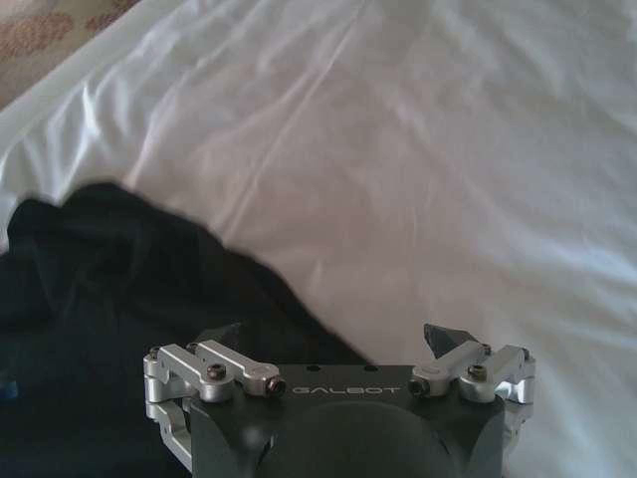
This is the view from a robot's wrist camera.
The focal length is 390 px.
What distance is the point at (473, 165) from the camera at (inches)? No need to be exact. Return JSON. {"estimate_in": 16}
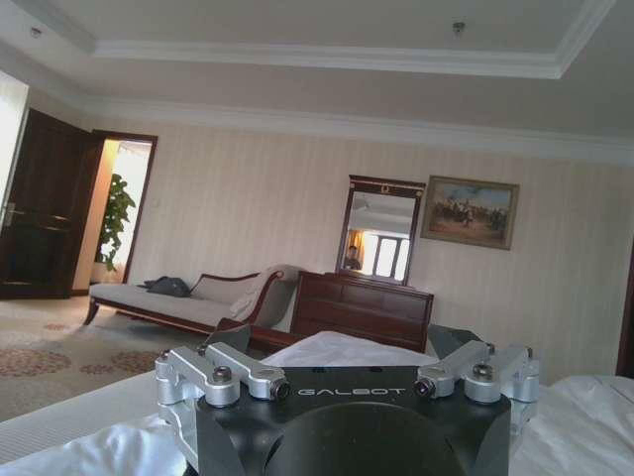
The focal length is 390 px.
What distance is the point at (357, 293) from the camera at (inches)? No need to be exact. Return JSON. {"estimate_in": 126}
